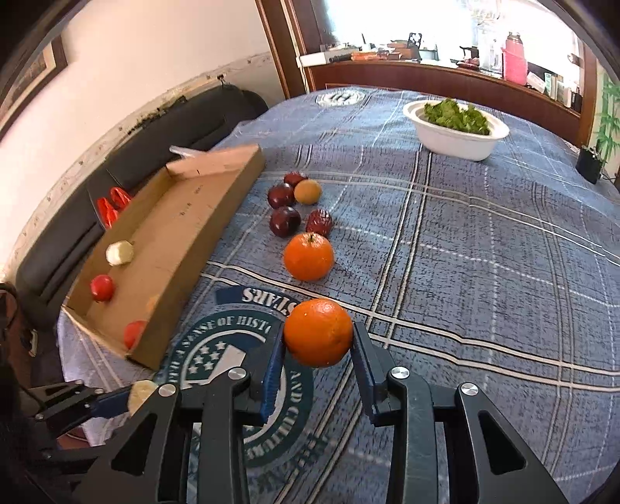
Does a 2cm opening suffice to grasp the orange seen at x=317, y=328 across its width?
Nope.
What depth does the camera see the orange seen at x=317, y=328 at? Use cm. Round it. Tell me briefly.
About 10cm from the camera.
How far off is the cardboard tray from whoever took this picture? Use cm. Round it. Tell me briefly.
Estimated at 27cm.
